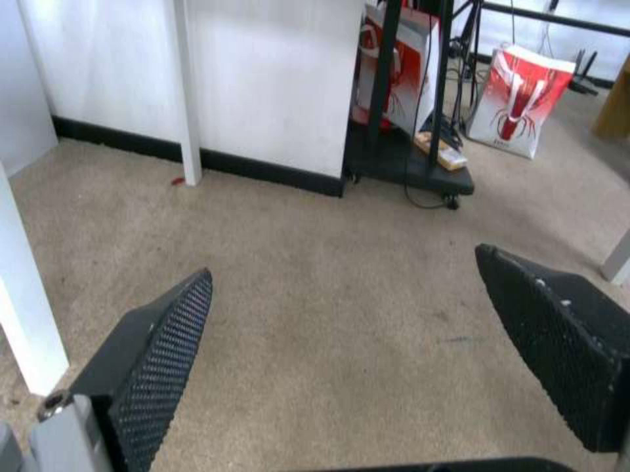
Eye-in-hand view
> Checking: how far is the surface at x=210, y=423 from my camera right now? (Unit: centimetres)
48.9
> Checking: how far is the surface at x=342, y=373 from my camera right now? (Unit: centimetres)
57.8
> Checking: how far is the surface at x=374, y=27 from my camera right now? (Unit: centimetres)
95.7
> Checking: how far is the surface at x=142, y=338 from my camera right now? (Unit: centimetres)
8.2
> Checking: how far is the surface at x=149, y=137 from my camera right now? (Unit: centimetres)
94.0
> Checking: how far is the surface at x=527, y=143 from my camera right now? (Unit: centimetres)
133.6
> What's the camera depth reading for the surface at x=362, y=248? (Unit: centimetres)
81.6
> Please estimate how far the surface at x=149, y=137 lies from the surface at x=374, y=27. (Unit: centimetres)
71.6
